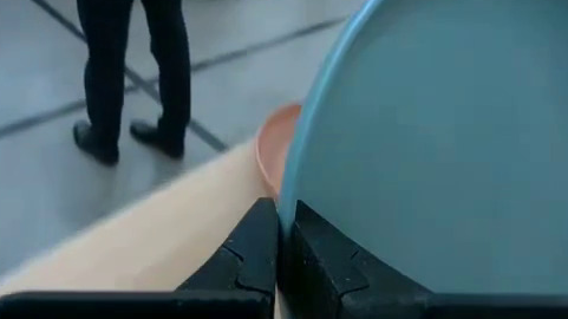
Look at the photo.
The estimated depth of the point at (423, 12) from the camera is 122 millimeters.
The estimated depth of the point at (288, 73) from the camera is 2688 millimeters.
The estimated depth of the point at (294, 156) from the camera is 96 millimeters.
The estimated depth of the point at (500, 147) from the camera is 149 millimeters.
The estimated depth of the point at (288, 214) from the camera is 92 millimeters.
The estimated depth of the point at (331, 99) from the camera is 111 millimeters.
